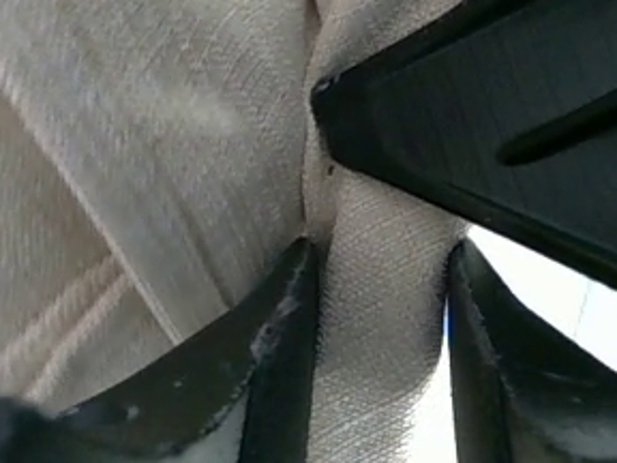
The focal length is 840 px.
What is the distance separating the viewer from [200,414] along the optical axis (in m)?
0.078

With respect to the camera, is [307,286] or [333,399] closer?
[307,286]

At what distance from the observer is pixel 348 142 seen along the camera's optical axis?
0.133m

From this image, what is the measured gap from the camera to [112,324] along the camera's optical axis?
128mm

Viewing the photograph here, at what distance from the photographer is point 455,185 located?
4.81 inches

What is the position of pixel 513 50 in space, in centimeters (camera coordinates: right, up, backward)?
(2.9, 2.6, -11.6)

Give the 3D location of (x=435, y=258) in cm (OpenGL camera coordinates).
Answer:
(2.2, -0.4, -14.4)

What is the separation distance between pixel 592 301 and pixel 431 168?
0.171m

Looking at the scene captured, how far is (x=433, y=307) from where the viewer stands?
0.149 meters

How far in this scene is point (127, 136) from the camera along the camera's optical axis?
118 millimetres

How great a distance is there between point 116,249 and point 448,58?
0.055 metres

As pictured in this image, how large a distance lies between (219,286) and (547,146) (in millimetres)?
58

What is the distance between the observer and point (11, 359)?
121 millimetres

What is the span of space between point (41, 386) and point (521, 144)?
7.5 cm

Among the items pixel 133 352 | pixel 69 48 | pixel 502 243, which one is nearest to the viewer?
pixel 69 48

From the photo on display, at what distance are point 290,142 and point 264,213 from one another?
13 millimetres

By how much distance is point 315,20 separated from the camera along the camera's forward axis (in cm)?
13.9

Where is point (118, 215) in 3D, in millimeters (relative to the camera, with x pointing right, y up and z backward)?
(-26, 3, -121)

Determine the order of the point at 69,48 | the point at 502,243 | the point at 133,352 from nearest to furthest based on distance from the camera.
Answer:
the point at 69,48 → the point at 133,352 → the point at 502,243

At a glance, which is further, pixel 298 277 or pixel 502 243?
pixel 502 243

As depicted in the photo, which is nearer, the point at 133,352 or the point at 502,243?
the point at 133,352

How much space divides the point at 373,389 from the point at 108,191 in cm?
6.2

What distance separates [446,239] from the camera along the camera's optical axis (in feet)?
0.473
